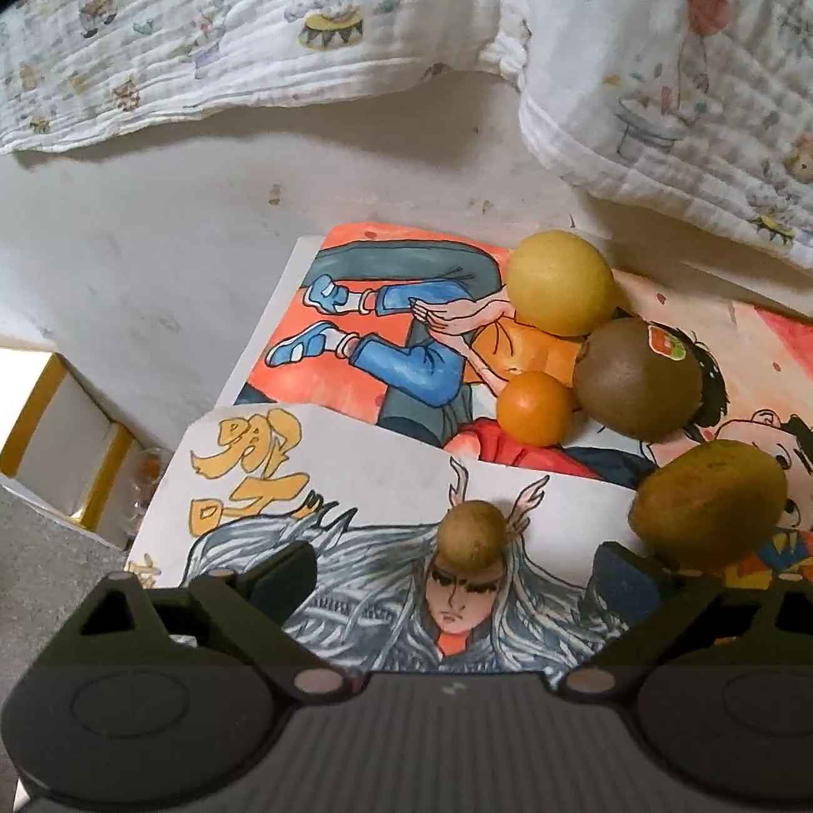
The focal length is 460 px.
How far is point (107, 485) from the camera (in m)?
0.700
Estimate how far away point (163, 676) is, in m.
0.051
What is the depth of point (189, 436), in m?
0.190
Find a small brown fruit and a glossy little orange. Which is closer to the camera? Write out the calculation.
Small brown fruit: at (474, 535), depth ≈ 17.4 cm
Glossy little orange: at (535, 408), depth ≈ 20.1 cm
Depths: 17.4 < 20.1
Answer: small brown fruit
